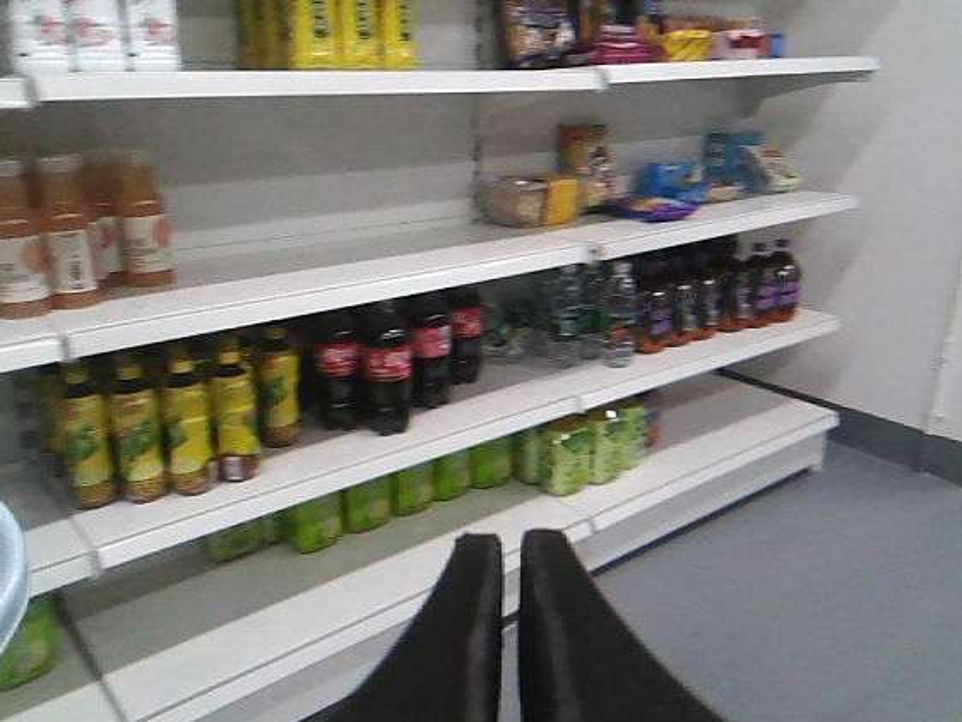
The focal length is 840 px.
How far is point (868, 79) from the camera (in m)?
2.16
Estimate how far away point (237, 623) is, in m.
1.38
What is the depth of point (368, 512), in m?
1.60
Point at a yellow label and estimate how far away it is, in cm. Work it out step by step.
Location: (83, 414)
Edge pixels: (80, 399), (92, 485)
Size in the image = √((92 − 80)² + (485 − 399)²) = 87 px
True size ≈ 11.8 cm
Distance from the camera = focal length × true size ÷ size in the image = 840 × 11.8 ÷ 87 = 113.9 cm
